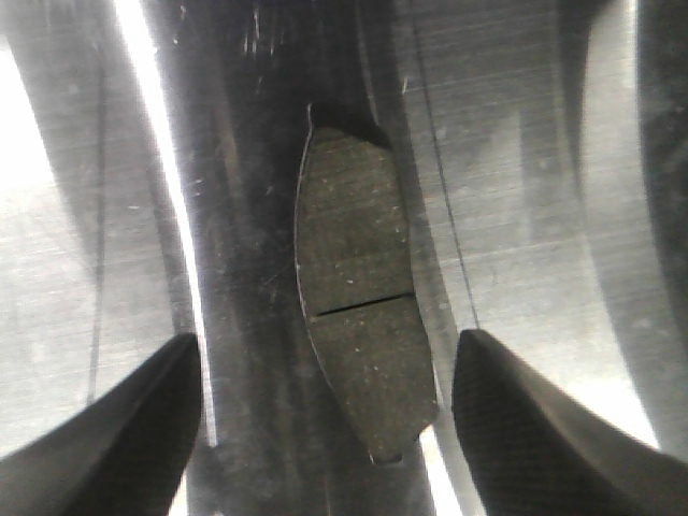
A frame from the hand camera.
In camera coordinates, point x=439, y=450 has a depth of 18.2 cm.
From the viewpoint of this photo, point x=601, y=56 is 17.1 cm away.
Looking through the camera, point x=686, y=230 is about 17.9 cm away.
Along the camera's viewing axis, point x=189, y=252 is 17.1 cm out.
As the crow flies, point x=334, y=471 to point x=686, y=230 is 14.3 cm.
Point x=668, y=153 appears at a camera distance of 17.6 cm.
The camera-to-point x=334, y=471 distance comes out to 18.1 cm.
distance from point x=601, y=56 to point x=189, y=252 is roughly 14.6 cm
